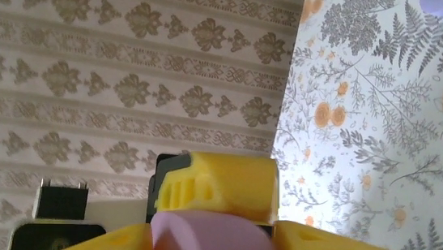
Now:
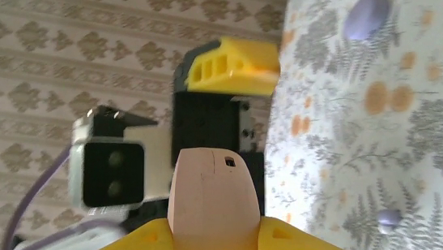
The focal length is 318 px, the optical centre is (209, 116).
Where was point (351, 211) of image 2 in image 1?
[415, 237]
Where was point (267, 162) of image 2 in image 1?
[279, 152]
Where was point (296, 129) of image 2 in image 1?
[322, 119]
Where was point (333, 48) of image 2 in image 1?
[387, 24]
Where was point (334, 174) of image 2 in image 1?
[386, 186]
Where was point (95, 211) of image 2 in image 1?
moved
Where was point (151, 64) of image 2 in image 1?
[144, 31]
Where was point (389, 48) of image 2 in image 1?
out of view
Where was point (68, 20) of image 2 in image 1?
out of view
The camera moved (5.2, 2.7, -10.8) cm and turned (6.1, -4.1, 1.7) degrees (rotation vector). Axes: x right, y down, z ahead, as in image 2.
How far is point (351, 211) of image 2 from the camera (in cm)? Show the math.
Same point in image 1: (415, 237)
Lens distortion: small
Without the rotation = (415, 237) rotated by (-6.1, 4.1, -1.7) degrees = (465, 278)
Disparity in x = 465 − 351 = 114 px
Pixels from centre = 465 − 209 = 256 px
Depth = (focal length × move right − pixels from centre × move ahead) / disparity = (318 × 5.2 − 256 × (-10.8)) / 114 = (1653.6 − (-2764.8)) / 114 = 4418.4 / 114 = 38.8 cm
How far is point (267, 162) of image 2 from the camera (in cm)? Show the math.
Same point in image 1: (279, 152)
Lens distortion: small
Without the rotation = (279, 152) rotated by (-6.1, 4.1, -1.7) degrees = (306, 185)
Disparity in x = 306 − 267 = 39 px
Pixels from centre = 306 − 209 = 97 px
Depth = (focal length × move right − pixels from centre × move ahead) / disparity = (318 × 5.2 − 97 × (-10.8)) / 39 = (1653.6 − (-1047.6)) / 39 = 2701.2 / 39 = 69.3 cm
